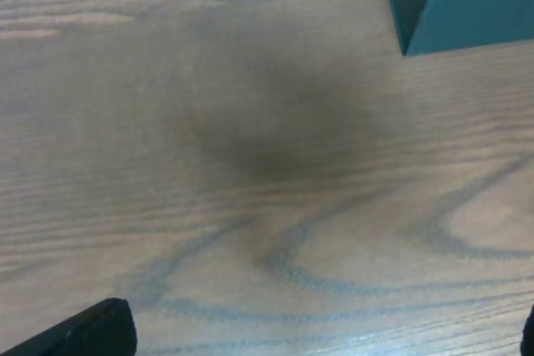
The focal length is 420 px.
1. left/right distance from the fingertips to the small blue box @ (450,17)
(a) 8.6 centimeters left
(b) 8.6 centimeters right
(b)
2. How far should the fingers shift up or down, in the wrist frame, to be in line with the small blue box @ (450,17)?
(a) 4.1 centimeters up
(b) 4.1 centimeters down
(a)
